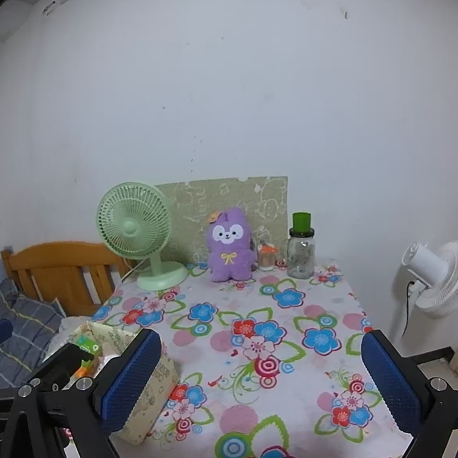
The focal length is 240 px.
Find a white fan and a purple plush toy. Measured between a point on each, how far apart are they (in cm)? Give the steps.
White fan: at (445, 274), depth ≈ 64.7 cm
Purple plush toy: at (232, 257), depth ≈ 70.7 cm
Offset in the image plane ≈ 70.7 cm
Depth offset = 70.7 - 64.7 = 6.0 cm
Straight-line distance = √(offset in the image plane² + depth offset²) = √(70.7² + 6.0²) = 71.0 cm
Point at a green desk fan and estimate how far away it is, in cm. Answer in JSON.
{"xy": [133, 213], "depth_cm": 55.6}
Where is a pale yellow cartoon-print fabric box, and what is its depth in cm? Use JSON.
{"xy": [114, 340], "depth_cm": 37.2}
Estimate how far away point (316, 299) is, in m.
0.621
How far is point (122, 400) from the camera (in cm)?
6.8
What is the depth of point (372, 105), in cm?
62.5
